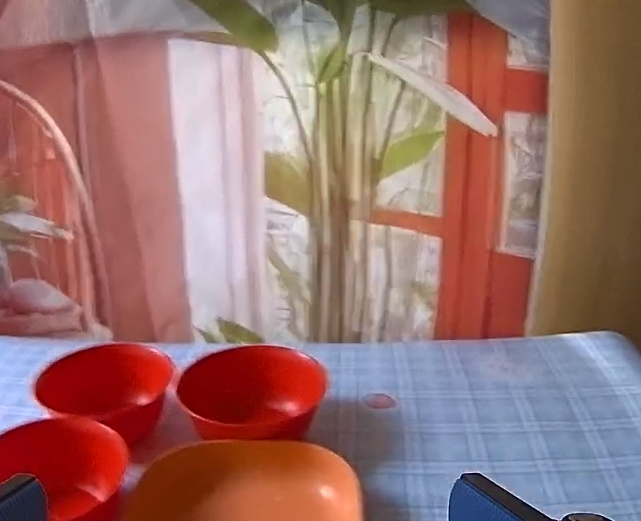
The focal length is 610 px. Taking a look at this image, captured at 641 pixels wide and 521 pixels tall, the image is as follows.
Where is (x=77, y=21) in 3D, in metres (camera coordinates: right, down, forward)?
(-0.269, -0.284, 0.647)

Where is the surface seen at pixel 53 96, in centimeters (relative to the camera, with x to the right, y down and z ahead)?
(-31.0, -20.3, 68.1)

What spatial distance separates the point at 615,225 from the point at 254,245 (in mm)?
434

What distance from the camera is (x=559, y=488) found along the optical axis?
43.1 centimetres

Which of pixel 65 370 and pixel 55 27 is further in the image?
pixel 55 27

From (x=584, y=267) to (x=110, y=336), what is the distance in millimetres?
612

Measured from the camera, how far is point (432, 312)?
728 mm

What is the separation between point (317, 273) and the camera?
0.732m

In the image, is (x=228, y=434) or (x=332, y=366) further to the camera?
(x=332, y=366)

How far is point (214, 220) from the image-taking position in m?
0.723

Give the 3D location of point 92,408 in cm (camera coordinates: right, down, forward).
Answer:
(-19.8, 12.7, 50.9)

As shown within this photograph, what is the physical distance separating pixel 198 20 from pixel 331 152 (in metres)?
0.205

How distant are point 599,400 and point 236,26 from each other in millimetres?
524

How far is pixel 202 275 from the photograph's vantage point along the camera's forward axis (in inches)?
29.51

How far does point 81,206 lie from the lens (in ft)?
2.401

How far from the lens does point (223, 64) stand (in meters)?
0.654

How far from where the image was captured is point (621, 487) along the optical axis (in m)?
0.426

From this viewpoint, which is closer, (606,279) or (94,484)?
(94,484)

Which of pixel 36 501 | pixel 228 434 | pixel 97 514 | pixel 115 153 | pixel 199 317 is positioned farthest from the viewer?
pixel 199 317

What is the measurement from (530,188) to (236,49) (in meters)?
0.352

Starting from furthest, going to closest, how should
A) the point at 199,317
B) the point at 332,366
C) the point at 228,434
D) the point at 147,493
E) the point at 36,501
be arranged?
the point at 199,317, the point at 332,366, the point at 228,434, the point at 147,493, the point at 36,501

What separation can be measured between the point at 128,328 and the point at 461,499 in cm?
72.4

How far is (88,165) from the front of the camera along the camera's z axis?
71.0 centimetres
